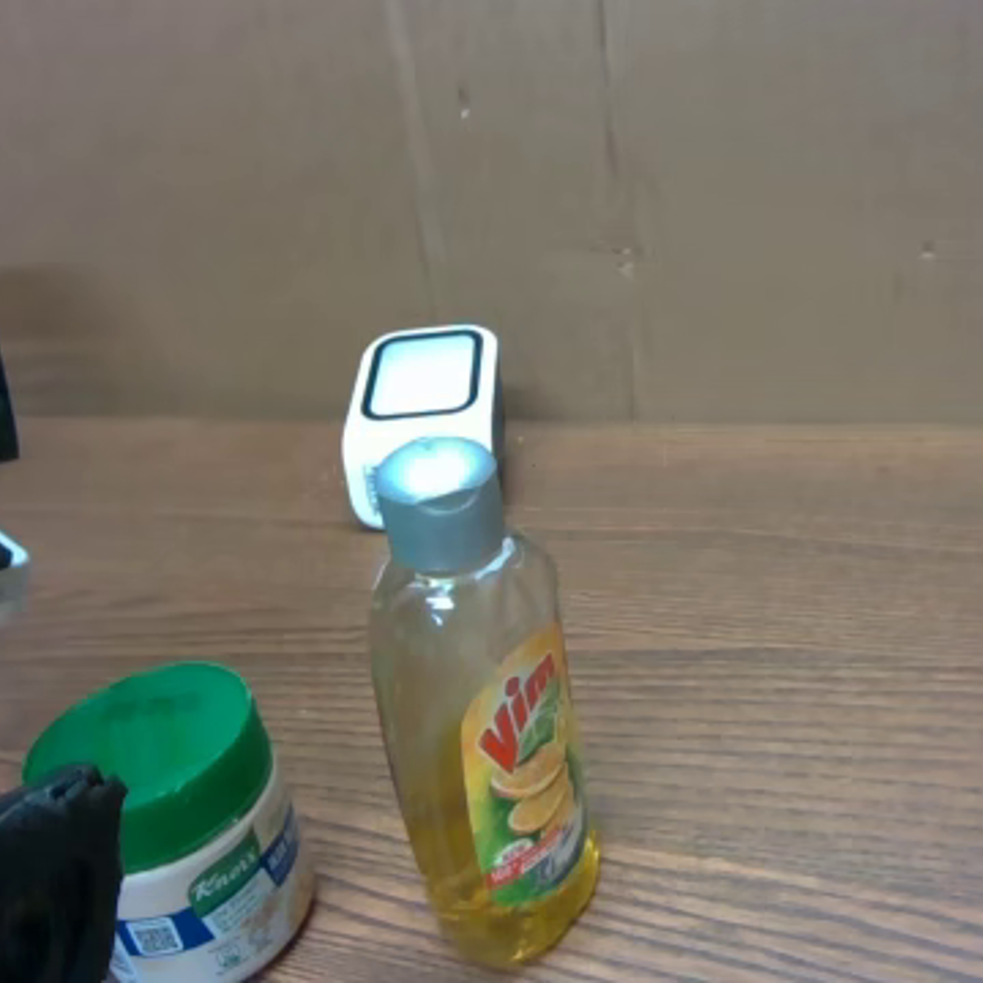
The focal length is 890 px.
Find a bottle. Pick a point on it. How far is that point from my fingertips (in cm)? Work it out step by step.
Where the fingertips would meet: at (580, 813), depth ≈ 9.5 cm
Bottle: at (471, 681), depth ≈ 22.4 cm
Ahead = object depth - fingertip depth = 22.4 - 9.5 = 12.9 cm
Right of the fingertips ≈ -2.8 cm
Down from the fingertips ≈ 1.4 cm
Distance = sqrt(ahead^2 + right^2 + down^2) = sqrt(12.9^2 + (-2.8)^2 + 1.4^2) = 13.3 cm
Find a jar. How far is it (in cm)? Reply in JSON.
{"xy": [167, 733], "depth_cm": 25.4}
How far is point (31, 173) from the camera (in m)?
0.701
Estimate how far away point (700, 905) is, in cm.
28.5
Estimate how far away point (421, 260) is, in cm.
64.0
